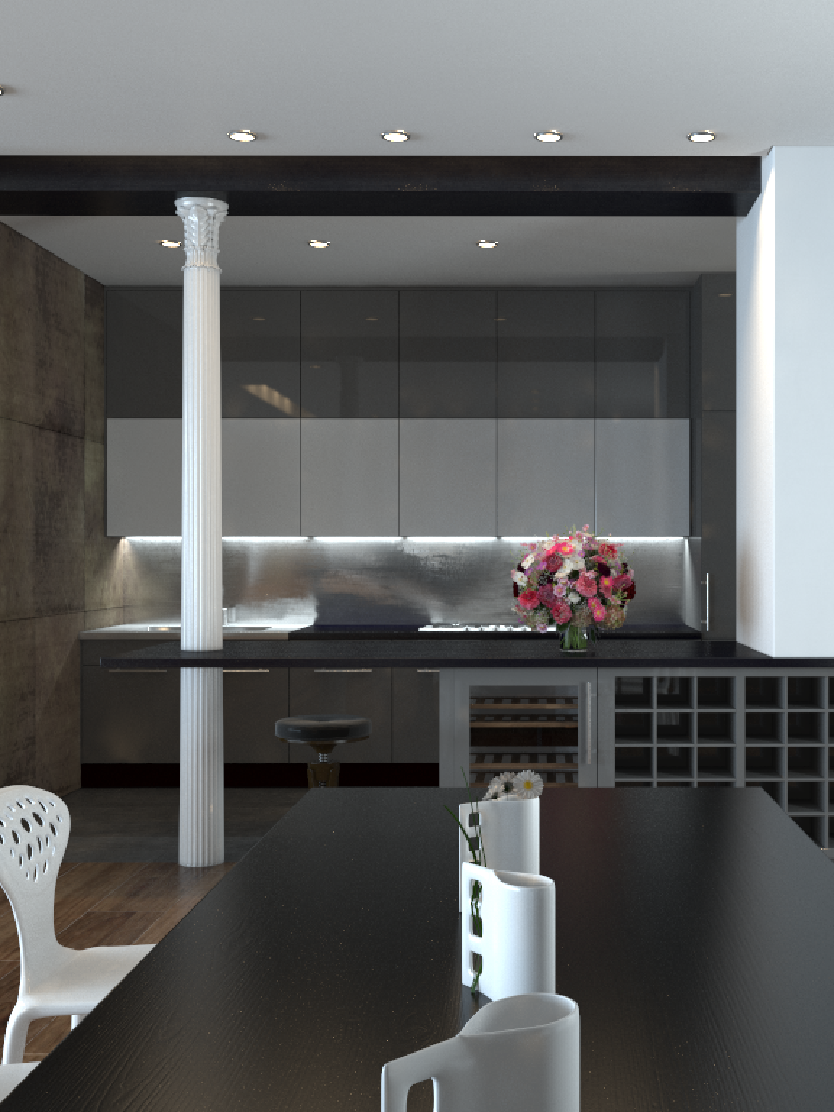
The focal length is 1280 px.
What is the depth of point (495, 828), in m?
2.233
